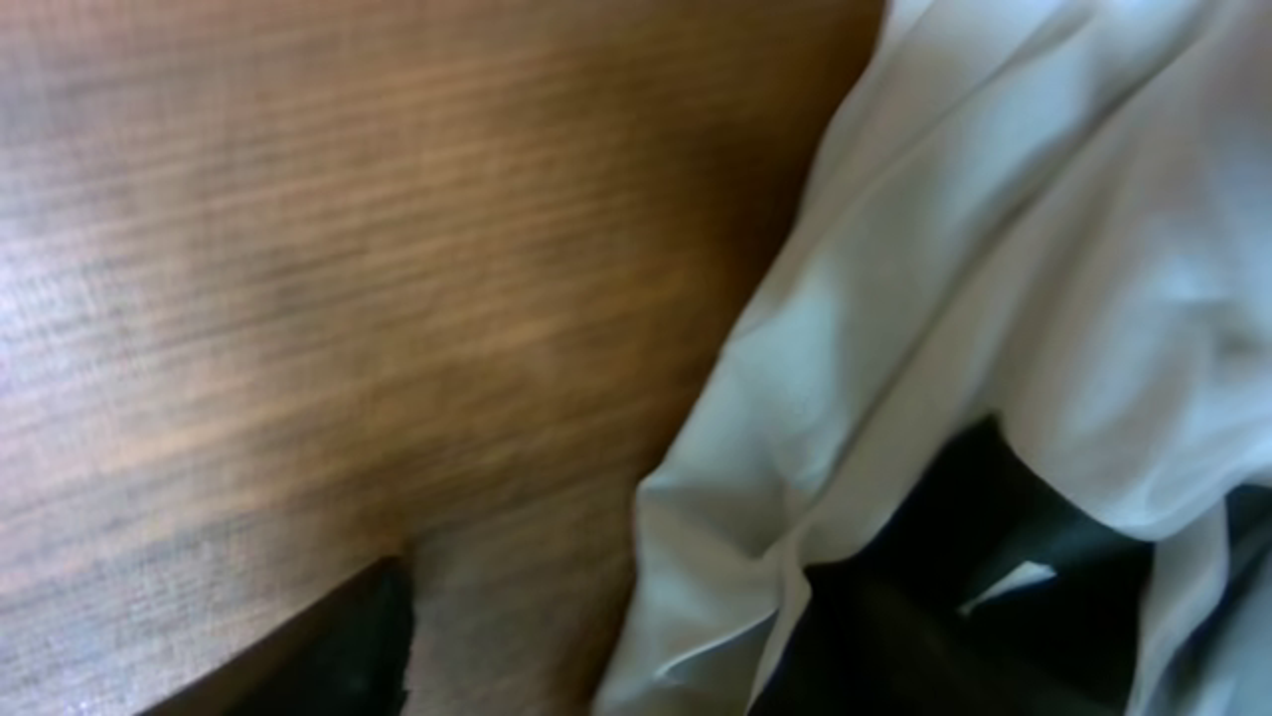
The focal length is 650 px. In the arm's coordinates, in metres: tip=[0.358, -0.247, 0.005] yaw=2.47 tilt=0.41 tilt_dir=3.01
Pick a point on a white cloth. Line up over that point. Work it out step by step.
White cloth: at (1022, 271)
Spot straight below the gripper: (595, 529)
Offset right in the image ≈ 0.064 m
Offset up in the image ≈ 0.046 m
Image right, in the arm's axes = (cos(yaw), sin(yaw)) = (cos(2.47), sin(2.47)) = (-0.783, 0.622)
Image up, in the arm's axes = (-sin(yaw), cos(yaw)) = (-0.622, -0.783)
Move = offset right · image right + offset up · image up = 0.064 · (-0.783, 0.622) + 0.046 · (-0.622, -0.783) = (-0.079, 0.004) m
Target = tip + move = (0.358, -0.247) + (-0.079, 0.004) = (0.279, -0.243) m
Distance to move = √((-0.079)² + 0.004²) = 0.079 m
Lined up before moving (within 0.02 m)? 0.079 ≥ 0.02, so no
